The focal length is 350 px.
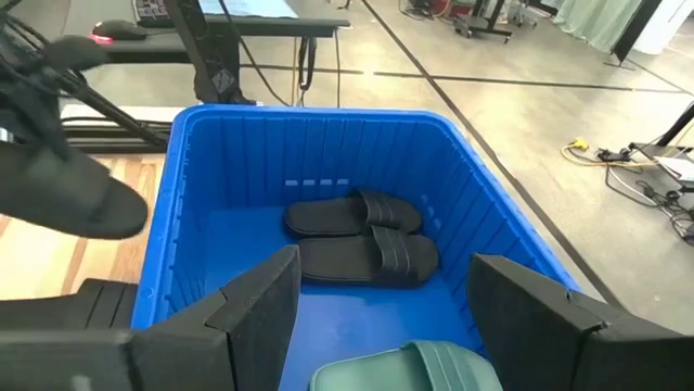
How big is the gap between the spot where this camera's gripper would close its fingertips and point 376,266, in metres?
0.48

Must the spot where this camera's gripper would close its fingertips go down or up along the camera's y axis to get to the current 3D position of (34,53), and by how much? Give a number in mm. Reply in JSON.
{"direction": "up", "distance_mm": 160}

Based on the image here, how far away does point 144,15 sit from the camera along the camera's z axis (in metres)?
0.99

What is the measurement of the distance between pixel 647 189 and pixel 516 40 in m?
2.79

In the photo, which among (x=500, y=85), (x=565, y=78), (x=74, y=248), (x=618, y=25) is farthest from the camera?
(x=618, y=25)

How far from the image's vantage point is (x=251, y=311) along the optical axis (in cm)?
6.6

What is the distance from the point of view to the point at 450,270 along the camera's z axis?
1.939ft

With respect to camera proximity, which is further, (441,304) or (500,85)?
(500,85)

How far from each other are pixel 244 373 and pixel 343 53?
3.64 m

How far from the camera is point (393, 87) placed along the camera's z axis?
3.08 metres

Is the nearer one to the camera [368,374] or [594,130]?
[368,374]

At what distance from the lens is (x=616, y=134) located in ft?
10.15

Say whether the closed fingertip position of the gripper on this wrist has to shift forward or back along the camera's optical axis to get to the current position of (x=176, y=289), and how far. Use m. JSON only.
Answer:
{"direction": "forward", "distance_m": 0.230}

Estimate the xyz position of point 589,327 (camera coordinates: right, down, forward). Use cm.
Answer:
(4.1, 2.2, 5.8)

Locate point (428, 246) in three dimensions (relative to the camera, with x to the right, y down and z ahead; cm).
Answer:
(14.3, 8.6, 61.6)

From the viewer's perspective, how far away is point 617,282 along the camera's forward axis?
1896mm

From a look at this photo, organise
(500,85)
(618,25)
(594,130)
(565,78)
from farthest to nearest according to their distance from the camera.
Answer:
(618,25) > (565,78) > (500,85) > (594,130)

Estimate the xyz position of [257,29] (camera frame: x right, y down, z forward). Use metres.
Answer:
(-0.258, -0.479, 1.004)

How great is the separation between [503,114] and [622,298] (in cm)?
174.4

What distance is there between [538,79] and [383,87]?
1881 mm

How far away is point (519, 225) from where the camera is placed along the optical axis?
0.45 meters

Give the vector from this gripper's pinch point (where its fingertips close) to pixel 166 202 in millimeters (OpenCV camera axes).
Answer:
(-205, -13, 268)

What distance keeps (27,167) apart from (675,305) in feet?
8.59

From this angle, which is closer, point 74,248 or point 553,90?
point 74,248

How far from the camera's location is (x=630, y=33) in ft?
14.06

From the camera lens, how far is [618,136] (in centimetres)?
308.5

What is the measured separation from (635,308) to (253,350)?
2.35 meters
